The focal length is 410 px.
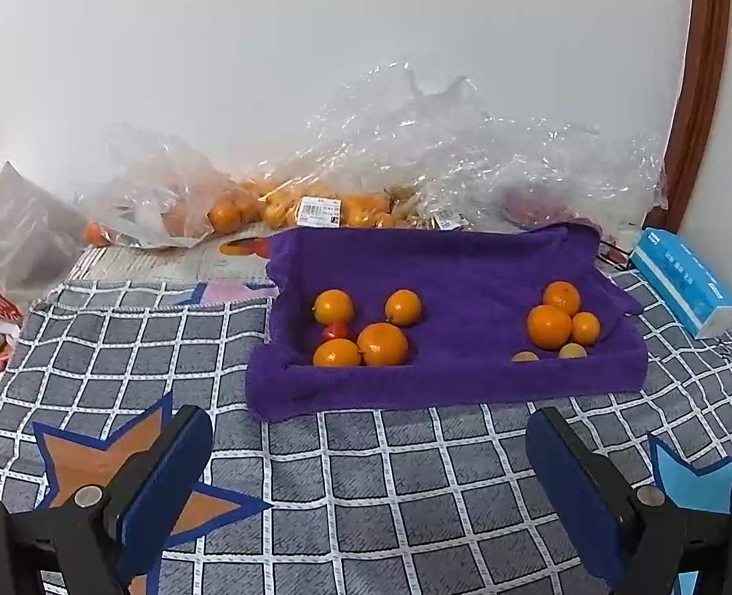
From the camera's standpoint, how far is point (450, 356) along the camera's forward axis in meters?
0.345

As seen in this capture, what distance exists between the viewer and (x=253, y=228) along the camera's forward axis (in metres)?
0.511

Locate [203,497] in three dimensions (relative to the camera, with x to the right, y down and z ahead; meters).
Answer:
(-0.104, 0.129, 0.226)

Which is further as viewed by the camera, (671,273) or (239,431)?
(671,273)

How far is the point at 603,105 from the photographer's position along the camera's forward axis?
532 millimetres

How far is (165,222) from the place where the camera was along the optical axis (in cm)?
41.2

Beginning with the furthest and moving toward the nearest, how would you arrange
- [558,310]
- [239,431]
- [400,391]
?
[558,310]
[400,391]
[239,431]

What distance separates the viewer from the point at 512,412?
0.303 metres

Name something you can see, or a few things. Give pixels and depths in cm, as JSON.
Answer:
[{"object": "purple towel tray", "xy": [443, 381], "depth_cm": 29.2}, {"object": "checked grey bedspread", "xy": [377, 534], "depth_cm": 21.8}]

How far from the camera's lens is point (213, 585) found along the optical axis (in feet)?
0.585

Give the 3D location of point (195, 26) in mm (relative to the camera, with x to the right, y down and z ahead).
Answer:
(-223, -351, 411)

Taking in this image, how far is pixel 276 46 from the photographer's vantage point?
449 millimetres

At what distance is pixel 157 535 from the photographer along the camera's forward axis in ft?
0.227

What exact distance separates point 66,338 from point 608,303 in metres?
0.543

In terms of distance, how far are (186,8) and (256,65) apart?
0.132m

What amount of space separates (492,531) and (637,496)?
0.192 meters

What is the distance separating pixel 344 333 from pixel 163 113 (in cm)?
41.1

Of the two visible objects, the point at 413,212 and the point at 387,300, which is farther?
the point at 413,212
